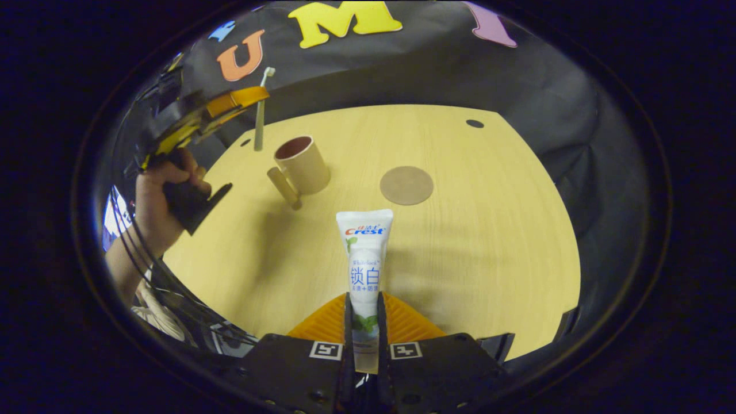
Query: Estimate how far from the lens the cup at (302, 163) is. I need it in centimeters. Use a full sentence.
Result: The cup at (302, 163) appears at a camera distance of 26.2 centimetres.
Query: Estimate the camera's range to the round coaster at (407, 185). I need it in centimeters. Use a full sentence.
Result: The image puts the round coaster at (407, 185) at a depth of 29.8 centimetres.
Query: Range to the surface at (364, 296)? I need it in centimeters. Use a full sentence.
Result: The surface at (364, 296) lies at roughly 11.1 centimetres from the camera.
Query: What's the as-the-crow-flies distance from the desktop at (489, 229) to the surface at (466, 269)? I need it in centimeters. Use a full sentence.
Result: The surface at (466, 269) lies at a distance from the desktop at (489, 229) of about 7.8 centimetres.
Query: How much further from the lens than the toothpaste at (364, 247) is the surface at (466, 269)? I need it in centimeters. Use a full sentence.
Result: Relative to the toothpaste at (364, 247), the surface at (466, 269) is further back by 7.6 centimetres.
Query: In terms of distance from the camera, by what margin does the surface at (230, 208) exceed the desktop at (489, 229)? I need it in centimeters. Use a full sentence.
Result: The range offset of the surface at (230, 208) beyond the desktop at (489, 229) is 11.5 centimetres.
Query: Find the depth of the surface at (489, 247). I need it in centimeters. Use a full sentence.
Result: The z-distance from the camera to the surface at (489, 247) is 21.3 centimetres.
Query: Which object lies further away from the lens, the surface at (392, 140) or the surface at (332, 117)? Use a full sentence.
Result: Given the surface at (392, 140) and the surface at (332, 117), the farther one from the lens is the surface at (332, 117).
